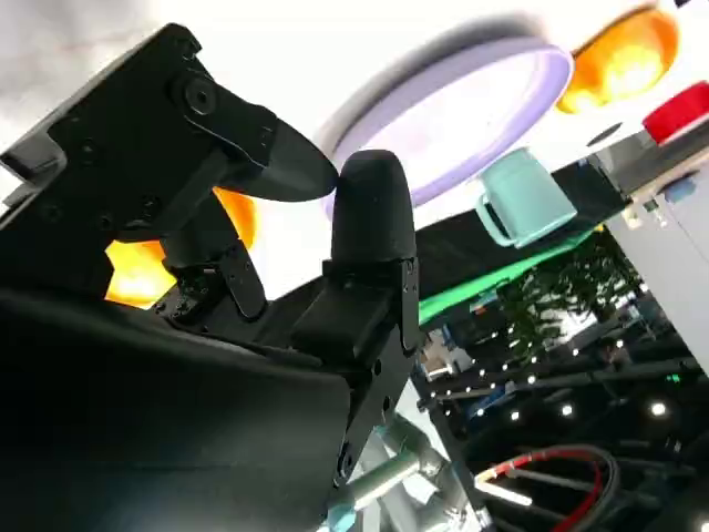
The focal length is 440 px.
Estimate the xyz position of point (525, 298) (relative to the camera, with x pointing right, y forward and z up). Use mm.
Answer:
(1503, 3821, -251)

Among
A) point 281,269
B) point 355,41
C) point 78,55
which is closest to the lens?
point 78,55

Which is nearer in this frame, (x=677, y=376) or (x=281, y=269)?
(x=281, y=269)

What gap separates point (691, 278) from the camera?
2.193 metres

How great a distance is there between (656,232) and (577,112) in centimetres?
231.8

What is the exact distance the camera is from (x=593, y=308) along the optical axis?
3.798 meters

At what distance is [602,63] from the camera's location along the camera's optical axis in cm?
31.5

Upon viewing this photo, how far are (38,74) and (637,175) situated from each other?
2.166m

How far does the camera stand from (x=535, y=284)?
3.769 metres

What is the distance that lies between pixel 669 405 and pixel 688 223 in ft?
8.069

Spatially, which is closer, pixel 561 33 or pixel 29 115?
pixel 29 115

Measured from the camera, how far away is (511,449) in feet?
14.921

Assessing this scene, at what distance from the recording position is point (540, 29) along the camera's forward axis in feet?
0.889

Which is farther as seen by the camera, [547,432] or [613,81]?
[547,432]

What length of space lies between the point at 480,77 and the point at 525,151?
9.88 inches

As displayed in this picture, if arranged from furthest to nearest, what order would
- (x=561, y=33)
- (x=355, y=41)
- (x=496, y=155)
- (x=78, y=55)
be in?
(x=496, y=155) > (x=561, y=33) > (x=355, y=41) > (x=78, y=55)

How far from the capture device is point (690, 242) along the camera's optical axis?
210.6 centimetres

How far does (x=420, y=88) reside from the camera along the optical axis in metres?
0.225

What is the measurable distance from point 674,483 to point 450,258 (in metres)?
3.184

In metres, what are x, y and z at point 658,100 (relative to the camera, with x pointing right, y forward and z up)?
(0.425, 0.602, 0.239)

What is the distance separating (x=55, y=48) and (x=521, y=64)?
0.256 m

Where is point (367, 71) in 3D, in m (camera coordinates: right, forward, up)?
(0.006, 0.223, 0.103)

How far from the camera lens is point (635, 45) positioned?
1.001 ft
